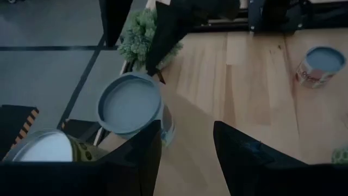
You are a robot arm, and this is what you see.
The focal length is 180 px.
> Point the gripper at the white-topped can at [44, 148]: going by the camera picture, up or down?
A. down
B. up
A
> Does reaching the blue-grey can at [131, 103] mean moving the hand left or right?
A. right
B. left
B
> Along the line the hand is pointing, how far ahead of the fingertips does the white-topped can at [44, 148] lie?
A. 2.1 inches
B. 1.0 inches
B
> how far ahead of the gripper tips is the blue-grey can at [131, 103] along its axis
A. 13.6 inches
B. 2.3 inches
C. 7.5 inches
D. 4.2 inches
B
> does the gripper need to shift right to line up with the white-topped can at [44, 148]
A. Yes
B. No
B
